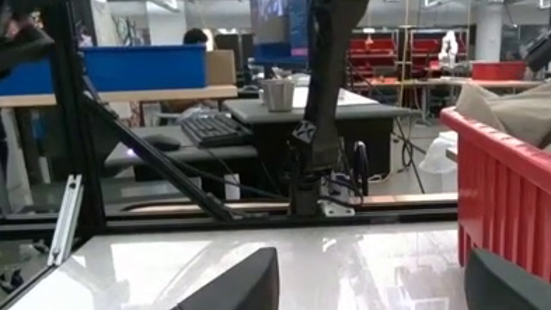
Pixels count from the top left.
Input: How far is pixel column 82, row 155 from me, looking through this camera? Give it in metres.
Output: 0.753
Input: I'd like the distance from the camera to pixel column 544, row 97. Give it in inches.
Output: 20.6
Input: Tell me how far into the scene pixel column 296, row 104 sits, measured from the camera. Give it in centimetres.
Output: 125.1
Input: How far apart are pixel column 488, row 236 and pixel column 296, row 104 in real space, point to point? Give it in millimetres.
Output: 870
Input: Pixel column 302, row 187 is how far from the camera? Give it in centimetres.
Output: 77.5
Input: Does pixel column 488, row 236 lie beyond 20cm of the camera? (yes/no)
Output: Yes.
